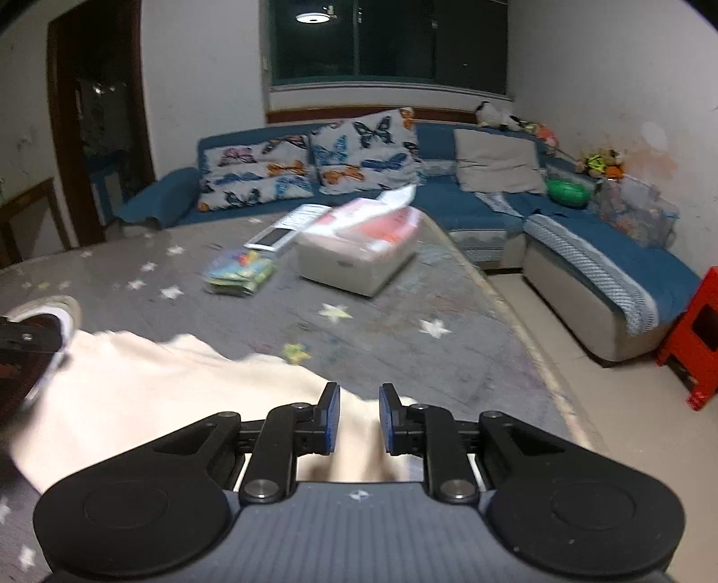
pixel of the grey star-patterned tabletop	<404, 304>
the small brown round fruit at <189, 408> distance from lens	not in view
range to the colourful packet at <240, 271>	1.1 feet
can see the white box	YES
